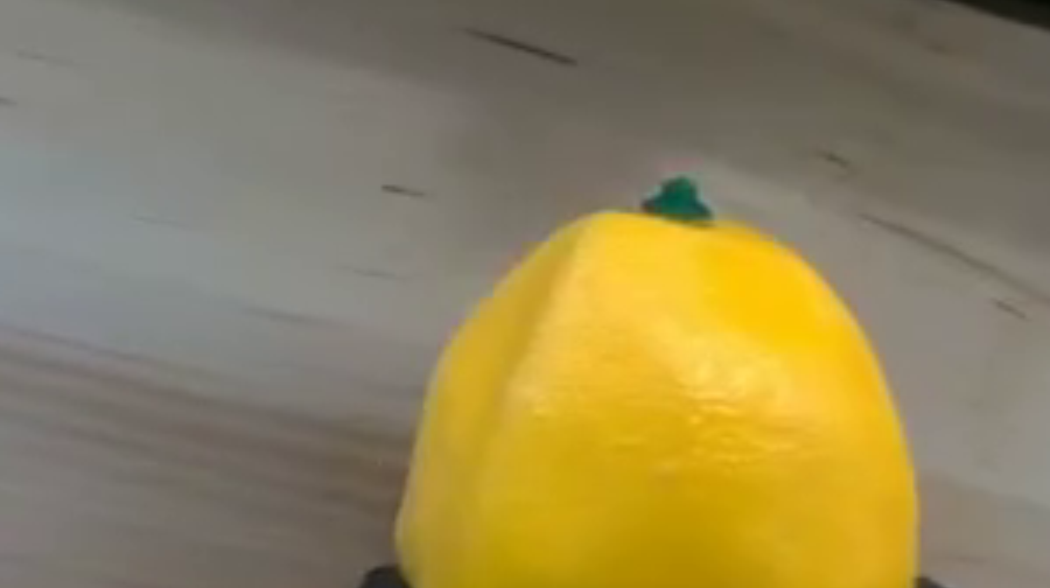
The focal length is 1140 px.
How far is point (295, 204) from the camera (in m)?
0.129
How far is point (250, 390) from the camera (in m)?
0.131
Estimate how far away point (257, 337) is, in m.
0.130
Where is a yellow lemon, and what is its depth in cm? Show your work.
Pixel: (656, 572)
Endpoints: (404, 579), (915, 579)
Size in the image = 915 - 404 = 511 px
Physical size ~ 4.2 cm
Distance from the camera = focal length * physical size / size in the image = 1140 * 4.2 / 511 = 9.4 cm
